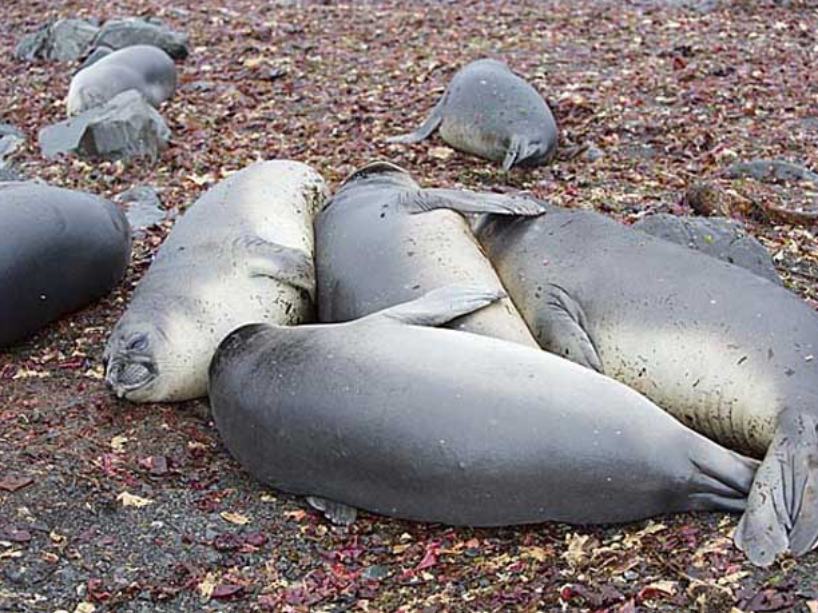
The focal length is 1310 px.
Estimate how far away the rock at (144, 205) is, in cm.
741.4
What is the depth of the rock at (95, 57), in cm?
1114.1
